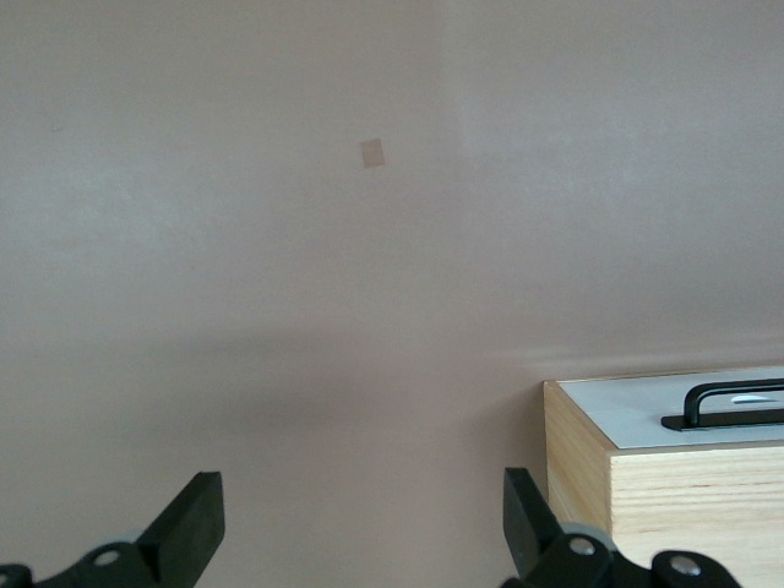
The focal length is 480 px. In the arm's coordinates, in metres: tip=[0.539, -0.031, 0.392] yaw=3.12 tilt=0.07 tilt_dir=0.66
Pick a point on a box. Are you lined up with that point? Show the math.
Box: pixel (657, 486)
Where the gripper would land: (406, 306)
Gap right in the picture ≈ 0.195 m
Gap up in the picture ≈ -0.109 m
Picture right, in the arm's axes = (cos(yaw), sin(yaw)) = (cos(3.12), sin(3.12)) = (-1.000, 0.022)
Picture up, in the arm's axes = (-sin(yaw), cos(yaw)) = (-0.022, -1.000)
Move = gap right * picture right + gap up * picture up = 0.195 * (-1.000, 0.022) + (-0.109) * (-0.022, -1.000) = (-0.193, 0.113) m
Target = tip + move = (0.539, -0.031) + (-0.193, 0.113) = (0.346, 0.082) m
Length of the move = sqrt((-0.193)^2 + 0.113^2) = 0.224 m
Lined up (within 0.02 m)? 0.224 >= 0.02, so no
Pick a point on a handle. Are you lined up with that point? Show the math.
Handle: pixel (692, 419)
Where the gripper would land: (406, 306)
Gap right in the picture ≈ 0.245 m
Gap up in the picture ≈ -0.074 m
Picture right, in the arm's axes = (cos(yaw), sin(yaw)) = (cos(3.12), sin(3.12)) = (-1.000, 0.022)
Picture up, in the arm's axes = (-sin(yaw), cos(yaw)) = (-0.022, -1.000)
Move = gap right * picture right + gap up * picture up = 0.245 * (-1.000, 0.022) + (-0.074) * (-0.022, -1.000) = (-0.243, 0.079) m
Target = tip + move = (0.539, -0.031) + (-0.243, 0.079) = (0.296, 0.048) m
Length of the move = sqrt((-0.243)^2 + 0.079^2) = 0.256 m
Lined up (within 0.02 m)? 0.256 >= 0.02, so no
